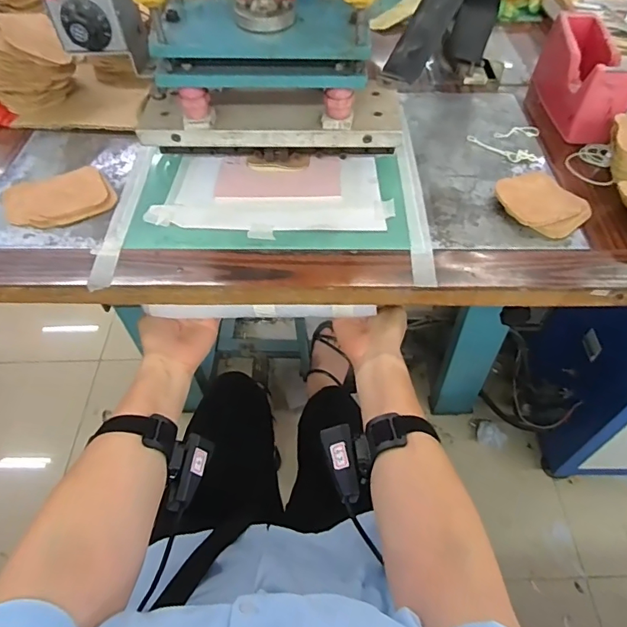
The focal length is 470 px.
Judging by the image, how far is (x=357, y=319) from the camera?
55.2cm

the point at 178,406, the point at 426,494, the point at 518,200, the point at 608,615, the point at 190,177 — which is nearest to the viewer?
the point at 426,494

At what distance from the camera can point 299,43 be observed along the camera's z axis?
488mm

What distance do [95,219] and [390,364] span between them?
376mm

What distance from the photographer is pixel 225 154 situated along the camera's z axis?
0.615m

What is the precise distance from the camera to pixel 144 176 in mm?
601

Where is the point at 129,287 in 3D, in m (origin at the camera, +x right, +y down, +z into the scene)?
(-0.192, -0.026, 0.497)

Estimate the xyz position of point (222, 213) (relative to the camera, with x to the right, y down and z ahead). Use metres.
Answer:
(-0.107, -0.117, 0.556)

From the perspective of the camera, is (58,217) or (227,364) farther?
(227,364)

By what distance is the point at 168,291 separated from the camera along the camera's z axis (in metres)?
0.502

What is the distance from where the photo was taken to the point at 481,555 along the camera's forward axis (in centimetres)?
32.7

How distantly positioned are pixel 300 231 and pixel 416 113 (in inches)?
12.21

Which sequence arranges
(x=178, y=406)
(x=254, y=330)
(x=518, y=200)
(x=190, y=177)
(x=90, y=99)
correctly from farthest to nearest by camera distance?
(x=254, y=330), (x=90, y=99), (x=190, y=177), (x=518, y=200), (x=178, y=406)

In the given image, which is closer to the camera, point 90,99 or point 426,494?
point 426,494

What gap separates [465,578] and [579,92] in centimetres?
61.0

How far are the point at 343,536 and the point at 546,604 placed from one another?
73.5 centimetres

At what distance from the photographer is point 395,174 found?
59.5 centimetres

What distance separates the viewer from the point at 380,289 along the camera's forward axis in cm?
48.6

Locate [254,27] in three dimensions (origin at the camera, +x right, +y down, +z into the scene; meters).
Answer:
(-0.059, -0.289, 0.488)

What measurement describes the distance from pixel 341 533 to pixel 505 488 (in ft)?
2.489

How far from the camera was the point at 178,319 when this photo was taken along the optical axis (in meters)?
0.549

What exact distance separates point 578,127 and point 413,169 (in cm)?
23.5

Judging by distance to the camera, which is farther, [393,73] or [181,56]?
[393,73]
